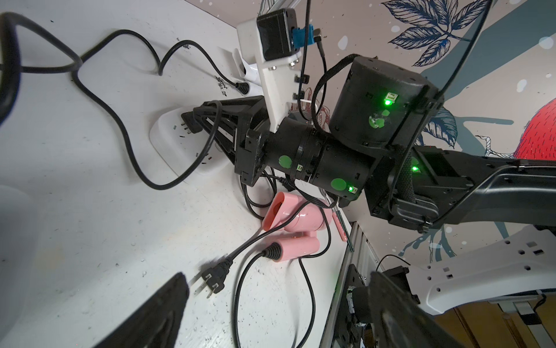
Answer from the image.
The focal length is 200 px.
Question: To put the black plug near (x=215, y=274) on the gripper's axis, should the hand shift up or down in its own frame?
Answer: Down.

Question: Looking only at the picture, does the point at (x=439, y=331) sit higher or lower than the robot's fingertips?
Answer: Lower.

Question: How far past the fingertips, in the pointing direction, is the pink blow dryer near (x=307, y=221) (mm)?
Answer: 214 millimetres.

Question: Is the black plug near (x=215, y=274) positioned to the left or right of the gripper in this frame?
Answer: Left.

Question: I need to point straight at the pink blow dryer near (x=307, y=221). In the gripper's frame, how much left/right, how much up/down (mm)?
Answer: 57 millimetres to the right, then 149 millimetres down.

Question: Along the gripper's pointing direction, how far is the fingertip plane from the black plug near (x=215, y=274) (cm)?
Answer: 8.7 centimetres.

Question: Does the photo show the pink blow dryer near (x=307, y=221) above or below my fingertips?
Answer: Above.

